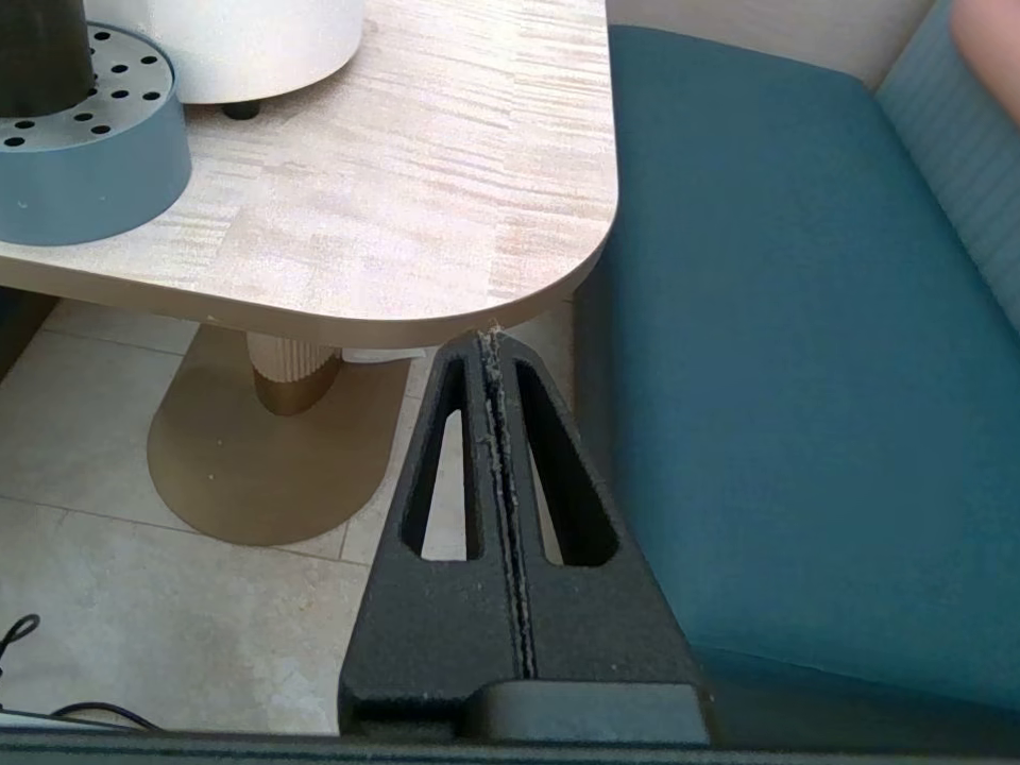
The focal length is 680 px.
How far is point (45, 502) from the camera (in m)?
1.03
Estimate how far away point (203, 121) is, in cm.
39.0
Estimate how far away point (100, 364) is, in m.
1.20
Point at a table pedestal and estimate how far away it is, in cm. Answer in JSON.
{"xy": [265, 476], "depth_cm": 108.9}
